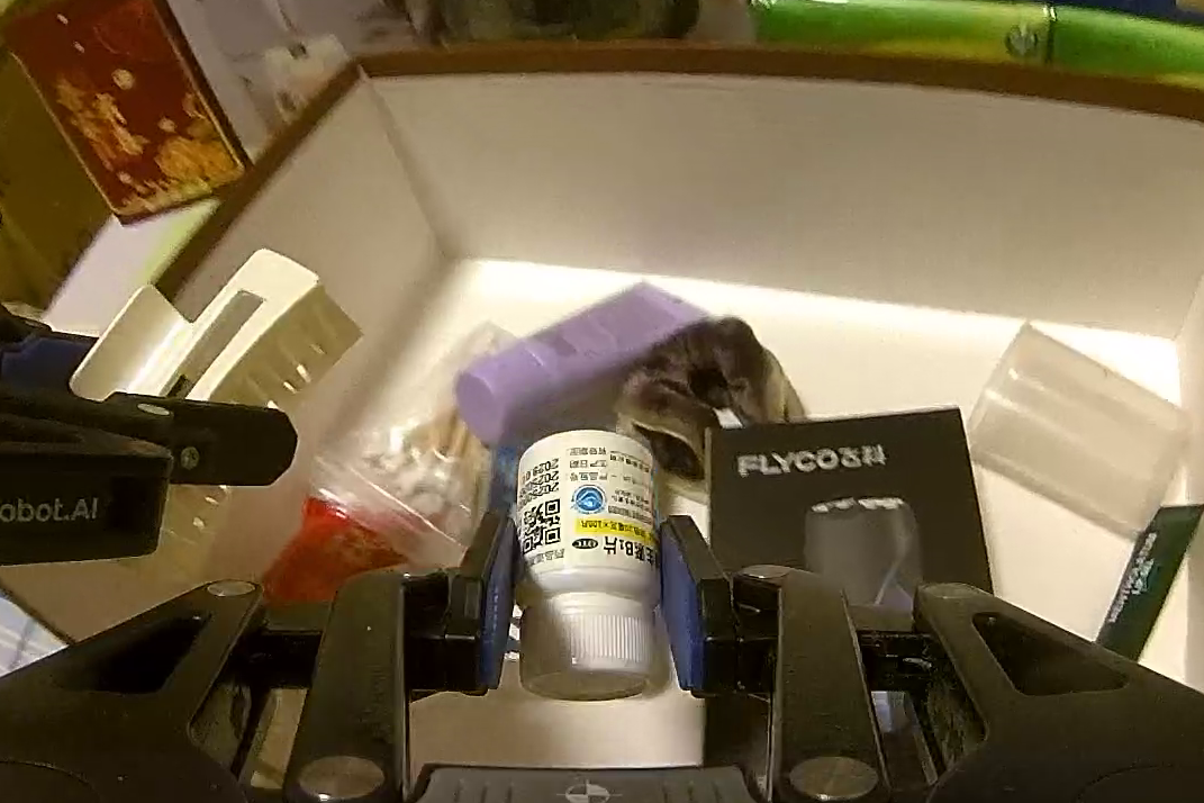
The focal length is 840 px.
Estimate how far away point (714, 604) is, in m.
0.101
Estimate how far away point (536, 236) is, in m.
0.365
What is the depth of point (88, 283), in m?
0.463
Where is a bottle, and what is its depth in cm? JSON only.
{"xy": [588, 546], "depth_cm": 12.7}
